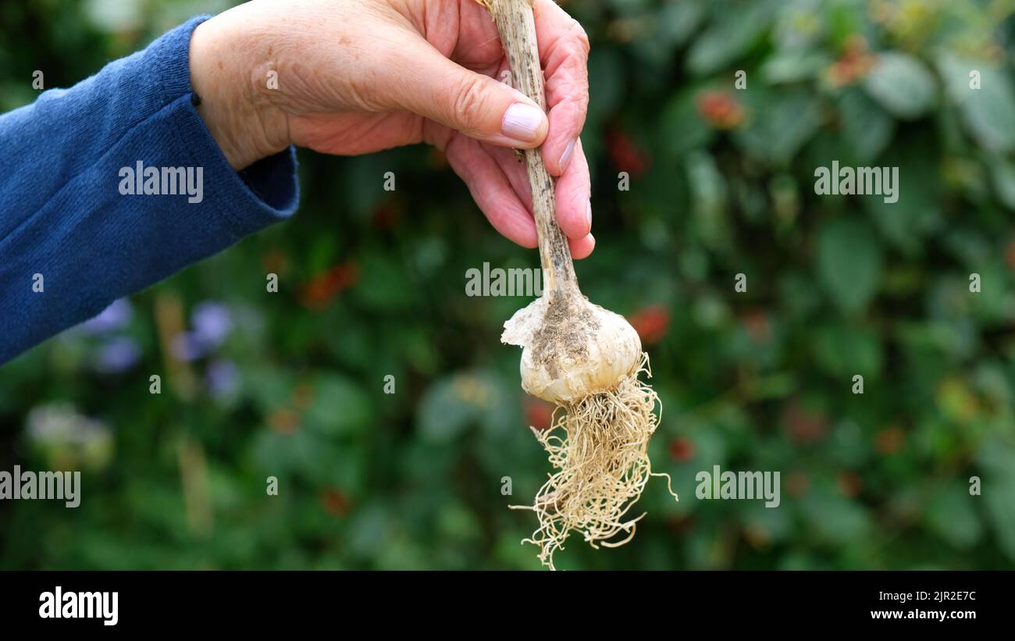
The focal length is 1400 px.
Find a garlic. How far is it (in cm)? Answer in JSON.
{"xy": [571, 348], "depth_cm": 56.6}
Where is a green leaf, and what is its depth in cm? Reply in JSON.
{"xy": [849, 263], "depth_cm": 77.7}
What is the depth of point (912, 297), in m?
0.85
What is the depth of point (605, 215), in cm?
87.2
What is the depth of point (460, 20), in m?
0.58
